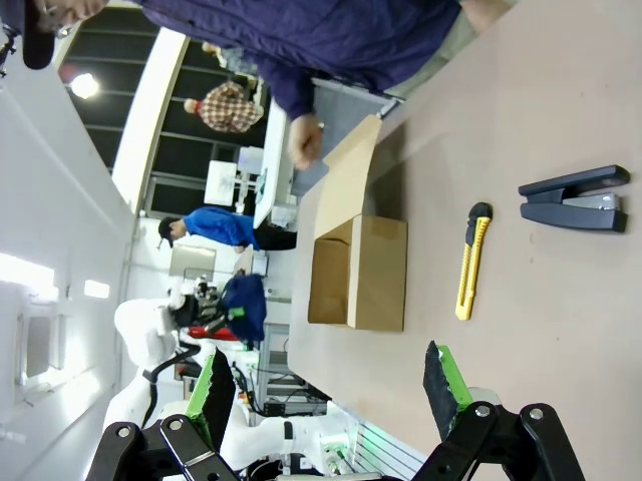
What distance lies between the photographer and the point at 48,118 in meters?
2.090

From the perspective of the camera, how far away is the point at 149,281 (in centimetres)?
580.9

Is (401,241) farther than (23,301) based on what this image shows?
No

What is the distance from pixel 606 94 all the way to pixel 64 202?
361.9cm

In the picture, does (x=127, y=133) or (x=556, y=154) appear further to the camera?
(x=127, y=133)

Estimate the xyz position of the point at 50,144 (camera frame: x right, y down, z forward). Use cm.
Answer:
(-213.1, -82.3, 223.4)

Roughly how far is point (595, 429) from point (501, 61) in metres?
0.440

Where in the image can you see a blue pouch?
(243, 306)

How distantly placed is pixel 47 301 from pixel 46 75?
183.9 cm

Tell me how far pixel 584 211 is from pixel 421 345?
0.321 metres

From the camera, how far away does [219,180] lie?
5131 millimetres

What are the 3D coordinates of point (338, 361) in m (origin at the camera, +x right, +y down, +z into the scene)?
(0.039, 0.253, 0.801)

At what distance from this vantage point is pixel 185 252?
612.3cm

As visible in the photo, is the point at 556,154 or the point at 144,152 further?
the point at 144,152

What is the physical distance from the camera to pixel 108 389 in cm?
435.6

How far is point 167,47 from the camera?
6.181m

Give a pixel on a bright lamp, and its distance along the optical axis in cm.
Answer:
(85, 84), 378.4 cm

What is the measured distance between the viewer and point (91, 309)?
3.793m

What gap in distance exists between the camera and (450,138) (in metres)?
0.504
